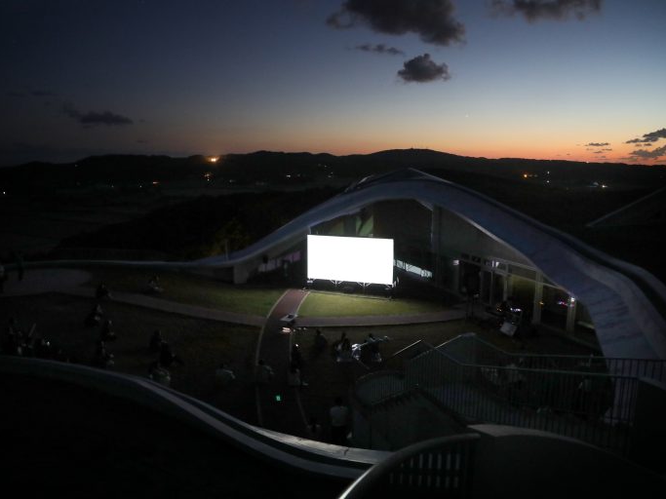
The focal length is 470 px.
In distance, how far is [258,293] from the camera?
23.8 meters

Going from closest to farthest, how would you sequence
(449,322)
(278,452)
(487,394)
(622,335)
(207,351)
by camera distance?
(278,452) → (487,394) → (622,335) → (207,351) → (449,322)

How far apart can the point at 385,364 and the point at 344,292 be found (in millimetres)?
9790

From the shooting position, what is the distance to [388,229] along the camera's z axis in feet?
88.7

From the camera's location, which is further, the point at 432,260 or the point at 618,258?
the point at 432,260

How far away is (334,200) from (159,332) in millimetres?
12500

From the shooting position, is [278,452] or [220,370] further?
[220,370]

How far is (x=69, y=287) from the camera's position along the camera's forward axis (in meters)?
21.5

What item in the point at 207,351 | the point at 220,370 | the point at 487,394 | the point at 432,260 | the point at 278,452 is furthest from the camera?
the point at 432,260

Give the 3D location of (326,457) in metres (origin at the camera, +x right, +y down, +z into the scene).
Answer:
(-0.08, 2.59, 5.83)

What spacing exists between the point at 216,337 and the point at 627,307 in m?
13.1

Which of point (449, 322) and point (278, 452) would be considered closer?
point (278, 452)

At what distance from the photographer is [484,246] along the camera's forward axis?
20973 mm

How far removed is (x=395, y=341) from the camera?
17.2 meters

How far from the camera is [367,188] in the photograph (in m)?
24.9

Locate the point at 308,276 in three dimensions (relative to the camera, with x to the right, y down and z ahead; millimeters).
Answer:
(-1270, 1405, 24507)

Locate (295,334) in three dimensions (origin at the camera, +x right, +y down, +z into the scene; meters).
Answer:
(-1.42, 3.28, 18.01)

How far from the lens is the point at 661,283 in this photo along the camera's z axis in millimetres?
11814

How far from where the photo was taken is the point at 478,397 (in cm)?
840

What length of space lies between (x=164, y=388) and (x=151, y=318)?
11116 mm

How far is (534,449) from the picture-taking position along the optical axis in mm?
4252

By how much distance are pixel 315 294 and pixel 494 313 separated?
8.73 meters

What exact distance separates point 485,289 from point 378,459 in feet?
53.6
